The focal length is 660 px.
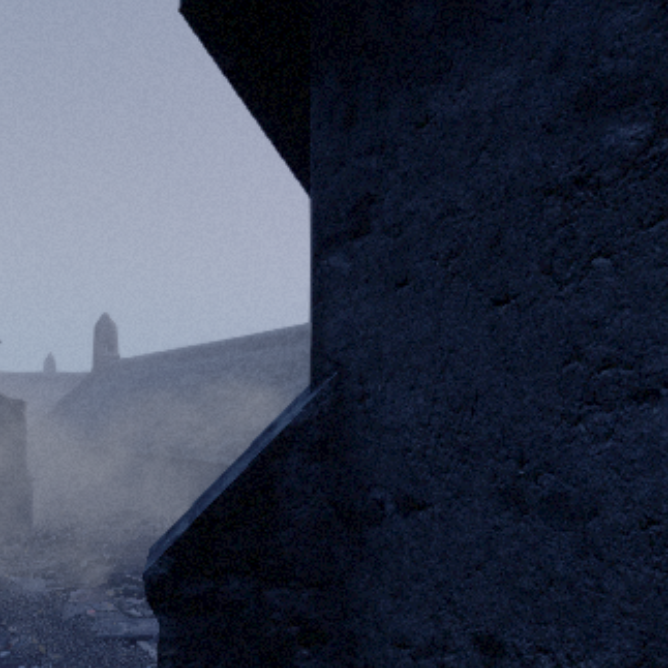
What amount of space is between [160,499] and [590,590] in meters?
29.4

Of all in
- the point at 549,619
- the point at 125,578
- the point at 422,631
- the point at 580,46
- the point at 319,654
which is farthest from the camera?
the point at 125,578

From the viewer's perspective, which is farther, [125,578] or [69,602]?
[125,578]

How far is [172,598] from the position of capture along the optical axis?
325cm

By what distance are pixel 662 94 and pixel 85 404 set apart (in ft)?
156

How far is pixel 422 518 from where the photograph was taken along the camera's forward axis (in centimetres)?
317

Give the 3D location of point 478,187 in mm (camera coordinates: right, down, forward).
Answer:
(576, -588, 3120)

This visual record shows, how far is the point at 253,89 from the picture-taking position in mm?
5003

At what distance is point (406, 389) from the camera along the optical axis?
3327 millimetres

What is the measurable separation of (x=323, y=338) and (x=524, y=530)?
1.56 m

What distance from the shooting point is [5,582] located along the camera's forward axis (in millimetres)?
15787

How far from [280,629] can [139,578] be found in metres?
14.9

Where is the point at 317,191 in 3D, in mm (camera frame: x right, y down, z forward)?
(-131, -773, 3980)

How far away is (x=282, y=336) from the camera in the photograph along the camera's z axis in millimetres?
33631

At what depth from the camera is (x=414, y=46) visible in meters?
3.49

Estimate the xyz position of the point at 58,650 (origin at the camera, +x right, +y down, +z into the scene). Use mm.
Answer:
(-5374, 6208, 11501)

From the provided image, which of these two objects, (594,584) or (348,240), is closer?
(594,584)

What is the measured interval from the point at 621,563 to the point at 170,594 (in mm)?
2090

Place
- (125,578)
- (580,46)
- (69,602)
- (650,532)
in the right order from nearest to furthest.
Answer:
(650,532) → (580,46) → (69,602) → (125,578)

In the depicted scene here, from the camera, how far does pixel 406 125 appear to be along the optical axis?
3483mm

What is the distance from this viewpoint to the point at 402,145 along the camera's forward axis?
349cm

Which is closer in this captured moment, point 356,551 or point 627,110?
point 627,110

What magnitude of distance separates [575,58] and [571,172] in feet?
1.34
